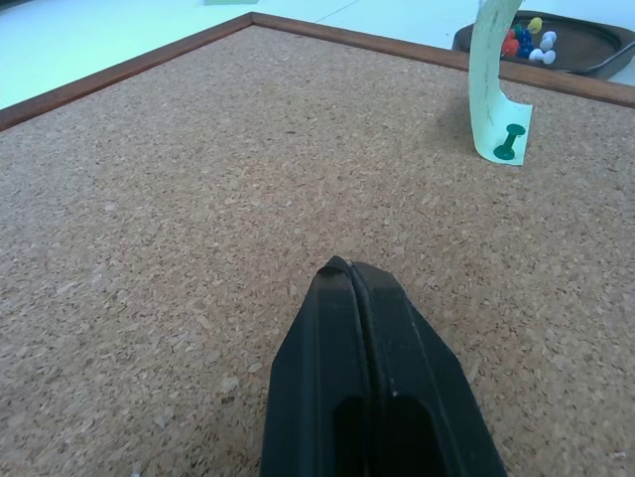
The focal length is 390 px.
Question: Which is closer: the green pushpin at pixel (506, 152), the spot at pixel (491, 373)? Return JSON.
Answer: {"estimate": "spot at pixel (491, 373)"}

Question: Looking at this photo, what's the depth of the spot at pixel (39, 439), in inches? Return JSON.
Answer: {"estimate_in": 3.4}

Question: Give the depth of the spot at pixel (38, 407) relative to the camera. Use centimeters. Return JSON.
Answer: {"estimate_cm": 9.1}

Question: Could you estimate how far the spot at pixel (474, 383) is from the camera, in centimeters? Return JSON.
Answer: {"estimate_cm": 9.1}

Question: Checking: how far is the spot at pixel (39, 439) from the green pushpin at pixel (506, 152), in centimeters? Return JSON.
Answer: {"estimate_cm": 17.0}

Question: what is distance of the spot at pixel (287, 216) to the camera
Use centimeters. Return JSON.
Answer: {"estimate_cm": 13.4}

